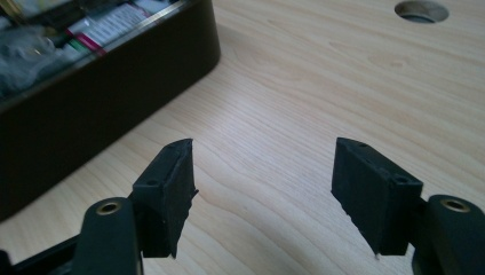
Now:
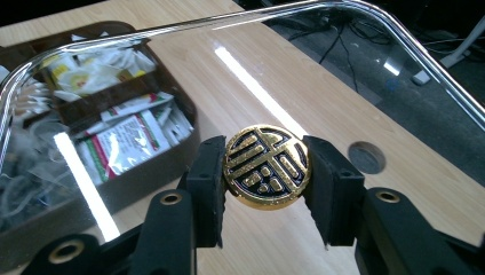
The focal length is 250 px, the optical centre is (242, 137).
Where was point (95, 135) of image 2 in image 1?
[81, 33]
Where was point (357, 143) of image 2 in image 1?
[401, 6]
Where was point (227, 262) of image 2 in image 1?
[298, 143]
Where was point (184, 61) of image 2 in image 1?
out of view
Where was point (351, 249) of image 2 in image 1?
[454, 92]
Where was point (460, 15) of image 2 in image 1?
out of view
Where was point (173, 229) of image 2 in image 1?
on the gripper
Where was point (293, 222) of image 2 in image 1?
[365, 85]
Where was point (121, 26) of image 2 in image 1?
out of view
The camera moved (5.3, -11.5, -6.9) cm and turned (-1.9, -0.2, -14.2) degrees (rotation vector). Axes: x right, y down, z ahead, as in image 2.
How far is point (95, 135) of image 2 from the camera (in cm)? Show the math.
Match in image 1: (81, 33)
Lens distortion: small
With the camera's turn undone = (81, 33) rotated by (1.9, 0.2, 14.2) degrees = (111, -14)
Disparity in y = -14 - 135 = -149 px
Pixels from centre = -14 - 137 = -151 px
Depth = (focal length * move down - pixels from centre * move ahead) / disparity = (250 * (-11.5) - (-151) * (-6.9)) / (-149) = (-2875 - 1041.9) / (-149) = -3916.9 / (-149) = 26.3 cm
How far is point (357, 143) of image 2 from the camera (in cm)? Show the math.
Match in image 1: (401, 6)
Lens distortion: small
With the camera's turn undone = (401, 6) rotated by (1.9, 0.2, 14.2) degrees = (434, 39)
Disparity in y = 39 - 143 = -104 px
Pixels from centre = 39 - 137 = -98 px
Depth = (focal length * move down - pixels from centre * move ahead) / disparity = (250 * (-11.5) - (-98) * (-6.9)) / (-104) = (-2875 - 676.2) / (-104) = -3551.2 / (-104) = 34.1 cm
